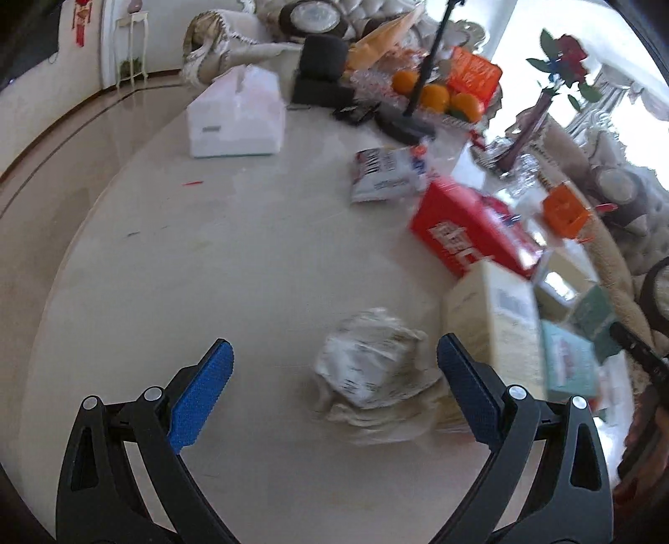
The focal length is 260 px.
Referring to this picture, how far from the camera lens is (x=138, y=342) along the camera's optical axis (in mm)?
106

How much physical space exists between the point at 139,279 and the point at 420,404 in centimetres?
16.9

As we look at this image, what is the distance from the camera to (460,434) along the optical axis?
116mm

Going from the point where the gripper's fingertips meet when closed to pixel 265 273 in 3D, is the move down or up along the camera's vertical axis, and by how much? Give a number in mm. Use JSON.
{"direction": "up", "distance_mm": 34}

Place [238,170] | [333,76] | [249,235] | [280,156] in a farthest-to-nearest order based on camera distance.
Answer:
1. [333,76]
2. [280,156]
3. [238,170]
4. [249,235]

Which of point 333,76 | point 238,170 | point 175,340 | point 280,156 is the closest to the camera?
point 175,340

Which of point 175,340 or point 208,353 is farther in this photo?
point 175,340

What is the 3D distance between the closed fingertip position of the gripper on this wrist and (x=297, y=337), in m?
0.020

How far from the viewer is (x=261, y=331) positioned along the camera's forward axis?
13.1 cm

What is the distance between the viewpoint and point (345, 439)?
0.351 feet

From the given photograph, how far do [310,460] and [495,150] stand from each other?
586 millimetres

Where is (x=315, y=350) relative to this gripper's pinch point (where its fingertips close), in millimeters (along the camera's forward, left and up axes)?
(2, 10, -7)

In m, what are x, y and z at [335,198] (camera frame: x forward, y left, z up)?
(0.211, -0.001, 0.062)

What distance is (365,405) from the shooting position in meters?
0.089

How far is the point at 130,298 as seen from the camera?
0.118 metres

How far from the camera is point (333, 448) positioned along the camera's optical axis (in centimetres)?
10.3

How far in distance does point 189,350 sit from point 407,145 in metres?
0.354

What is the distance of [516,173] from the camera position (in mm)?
383

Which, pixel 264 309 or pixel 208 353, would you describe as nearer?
pixel 208 353

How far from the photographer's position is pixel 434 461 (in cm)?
10.5

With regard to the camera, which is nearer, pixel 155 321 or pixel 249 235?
pixel 155 321

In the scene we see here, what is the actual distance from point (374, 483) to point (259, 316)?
10.9 cm

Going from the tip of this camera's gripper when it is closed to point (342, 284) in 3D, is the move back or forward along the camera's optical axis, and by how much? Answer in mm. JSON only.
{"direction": "forward", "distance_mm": 31}

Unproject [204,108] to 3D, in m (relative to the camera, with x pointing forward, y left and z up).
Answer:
(0.164, 0.109, 0.137)

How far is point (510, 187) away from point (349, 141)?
0.307 meters

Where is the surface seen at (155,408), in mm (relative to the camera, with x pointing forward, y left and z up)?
(56, 55, -42)

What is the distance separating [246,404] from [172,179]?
0.191 m
